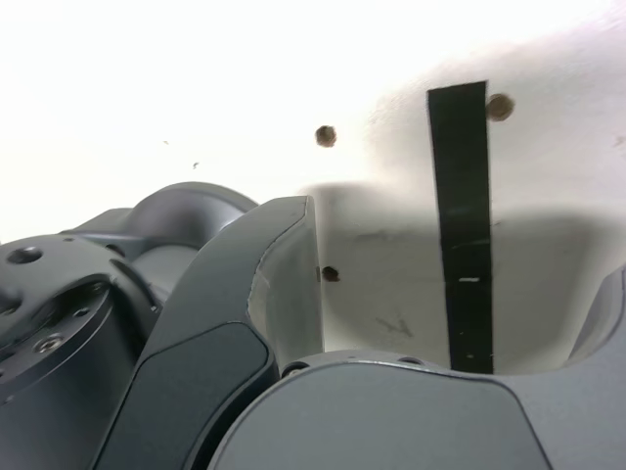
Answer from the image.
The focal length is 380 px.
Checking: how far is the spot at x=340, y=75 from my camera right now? roughly 0.143 m
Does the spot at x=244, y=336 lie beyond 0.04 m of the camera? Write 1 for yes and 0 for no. 1
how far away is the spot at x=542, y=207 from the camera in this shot roughly 0.143 m
